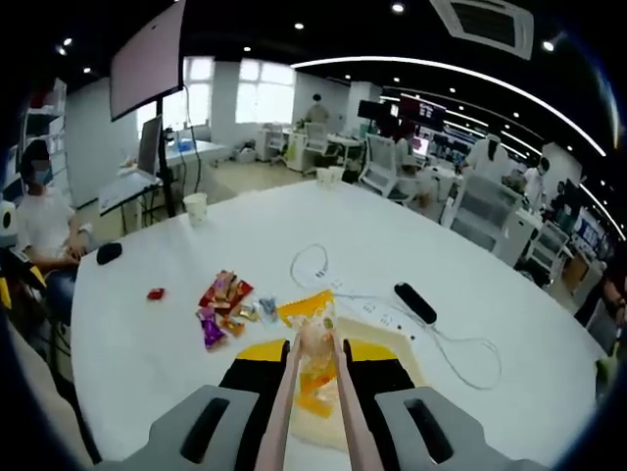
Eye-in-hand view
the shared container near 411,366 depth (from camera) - 25 centimeters
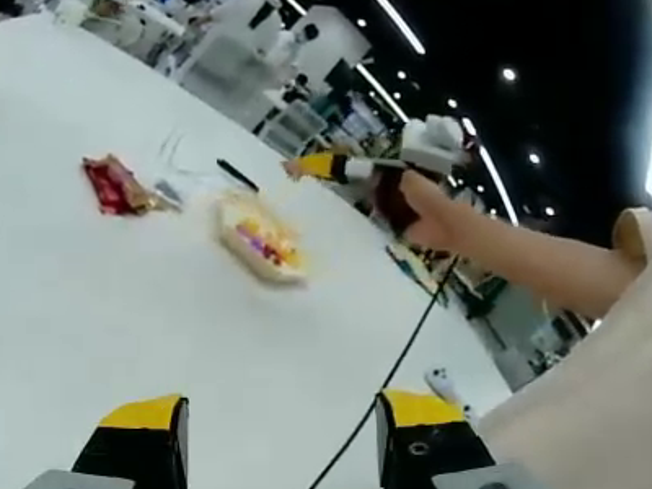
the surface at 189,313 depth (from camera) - 35 centimeters
